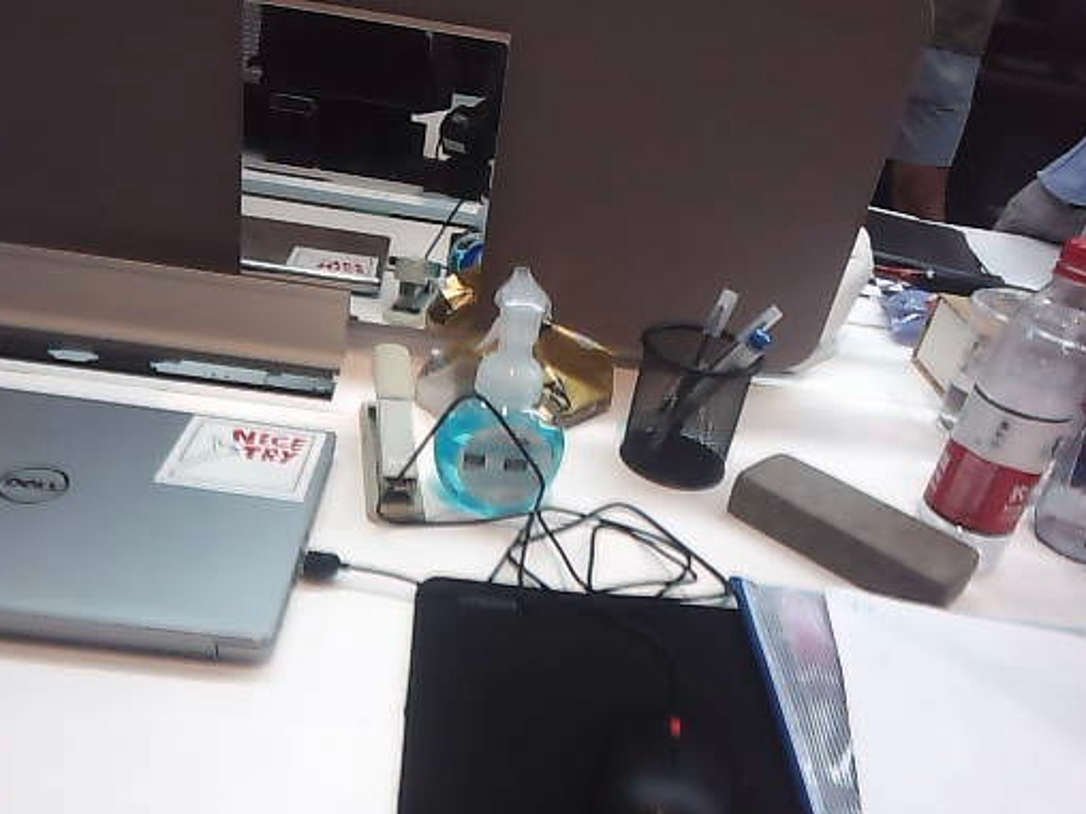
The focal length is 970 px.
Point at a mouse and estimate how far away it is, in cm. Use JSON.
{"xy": [665, 789], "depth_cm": 43.7}
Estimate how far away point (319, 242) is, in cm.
81.7
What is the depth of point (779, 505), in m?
0.677
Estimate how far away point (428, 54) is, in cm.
73.1
